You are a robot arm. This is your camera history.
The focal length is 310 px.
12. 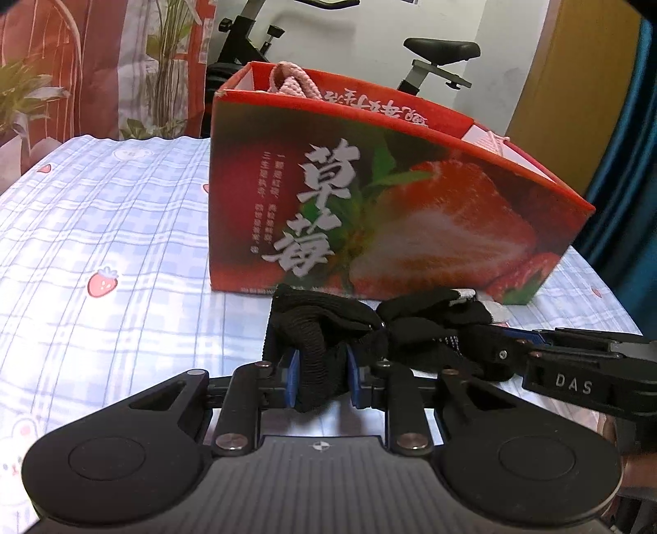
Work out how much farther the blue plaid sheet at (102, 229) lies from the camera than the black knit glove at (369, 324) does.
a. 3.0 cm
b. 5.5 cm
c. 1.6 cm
b.
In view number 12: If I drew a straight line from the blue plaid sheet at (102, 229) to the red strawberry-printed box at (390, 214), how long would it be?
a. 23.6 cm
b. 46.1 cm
a.
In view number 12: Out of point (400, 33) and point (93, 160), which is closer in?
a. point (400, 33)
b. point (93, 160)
b.
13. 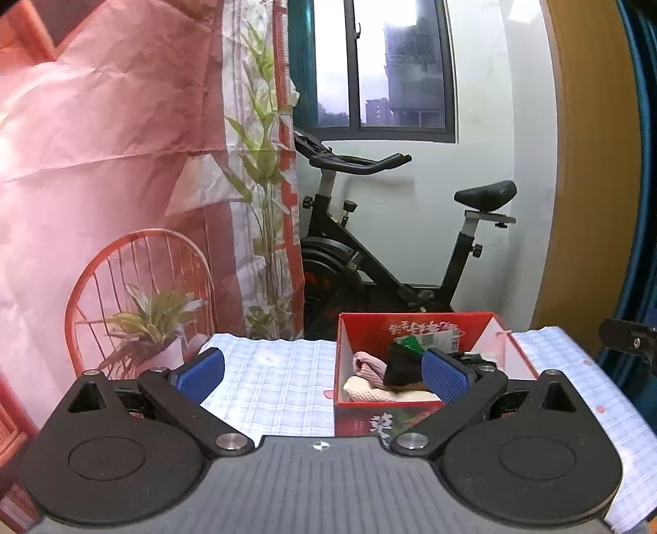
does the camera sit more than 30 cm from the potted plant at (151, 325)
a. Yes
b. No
a.
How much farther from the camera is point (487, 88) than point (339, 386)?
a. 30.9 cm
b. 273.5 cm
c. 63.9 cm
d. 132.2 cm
c.
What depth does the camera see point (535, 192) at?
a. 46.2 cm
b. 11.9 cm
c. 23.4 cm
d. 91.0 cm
d.
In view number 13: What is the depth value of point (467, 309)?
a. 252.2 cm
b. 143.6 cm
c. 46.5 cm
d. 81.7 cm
b.
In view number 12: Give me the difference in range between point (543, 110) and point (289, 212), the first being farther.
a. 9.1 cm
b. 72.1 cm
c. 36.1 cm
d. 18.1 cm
c.
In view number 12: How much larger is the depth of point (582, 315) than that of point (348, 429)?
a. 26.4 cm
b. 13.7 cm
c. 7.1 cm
b.
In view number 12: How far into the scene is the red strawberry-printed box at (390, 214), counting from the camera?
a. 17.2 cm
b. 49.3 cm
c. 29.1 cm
a.
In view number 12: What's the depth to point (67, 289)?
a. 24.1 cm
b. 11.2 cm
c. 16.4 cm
c.
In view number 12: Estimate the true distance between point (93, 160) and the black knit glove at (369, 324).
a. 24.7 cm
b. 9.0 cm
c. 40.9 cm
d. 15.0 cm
c.
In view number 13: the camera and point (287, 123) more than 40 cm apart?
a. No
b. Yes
b.
